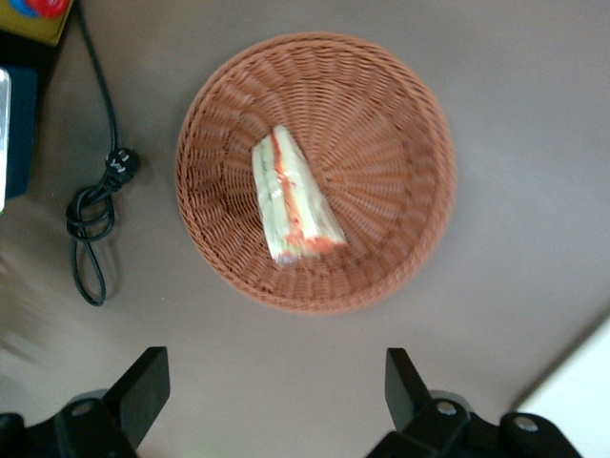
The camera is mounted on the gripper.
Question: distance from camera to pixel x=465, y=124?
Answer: about 401 millimetres

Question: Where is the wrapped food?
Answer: The wrapped food is in the wicker basket.

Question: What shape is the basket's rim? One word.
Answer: Round

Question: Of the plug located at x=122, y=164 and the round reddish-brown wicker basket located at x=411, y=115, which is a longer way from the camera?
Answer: the plug

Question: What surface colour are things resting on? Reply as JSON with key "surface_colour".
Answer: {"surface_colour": "grey"}

